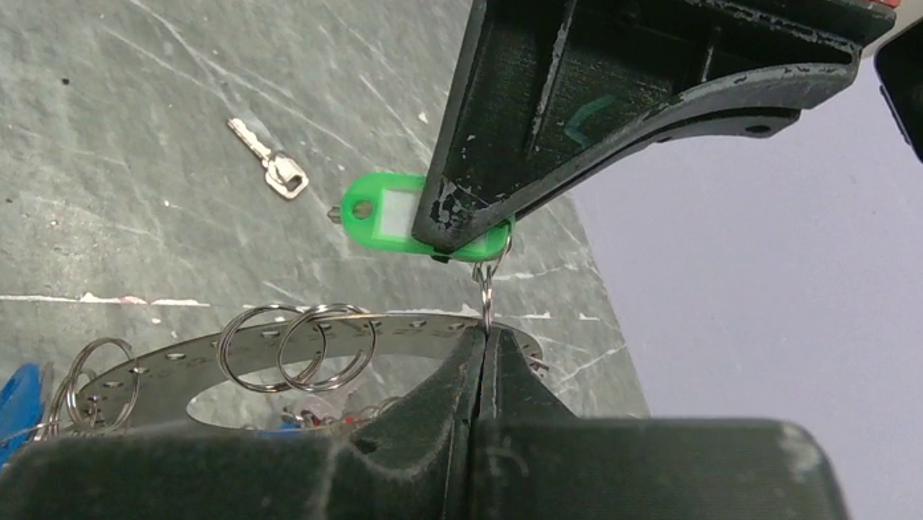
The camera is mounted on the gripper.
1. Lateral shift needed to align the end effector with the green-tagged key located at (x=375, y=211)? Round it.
The sideways correction needed to align the end effector with the green-tagged key located at (x=375, y=211) is 3 cm left.
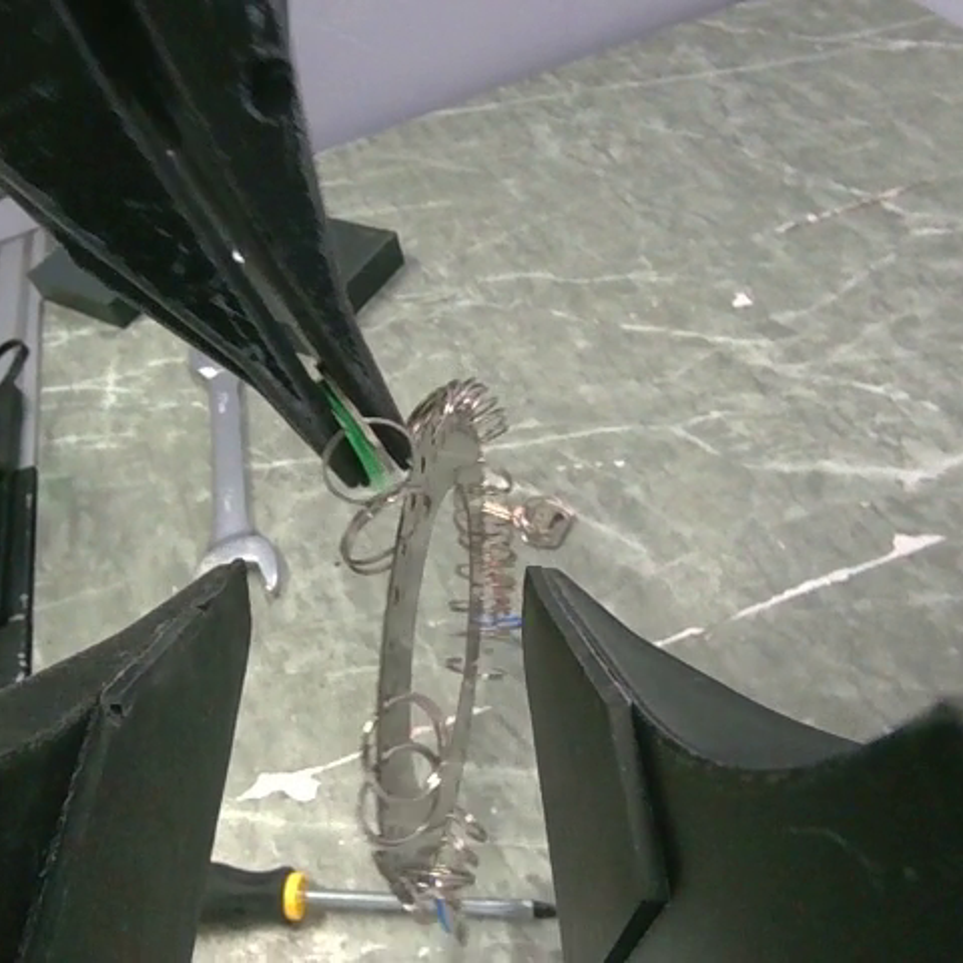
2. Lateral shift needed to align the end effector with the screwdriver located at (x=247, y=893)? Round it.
The sideways correction needed to align the end effector with the screwdriver located at (x=247, y=893) is 6 cm left.
